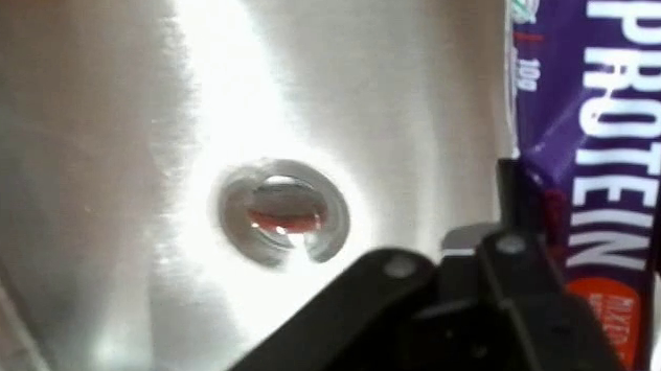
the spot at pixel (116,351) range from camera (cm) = 47
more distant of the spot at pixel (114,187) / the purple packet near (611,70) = spot at pixel (114,187)
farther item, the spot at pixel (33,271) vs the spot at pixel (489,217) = spot at pixel (33,271)
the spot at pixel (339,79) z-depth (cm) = 35
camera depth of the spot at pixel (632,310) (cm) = 15
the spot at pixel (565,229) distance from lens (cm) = 15
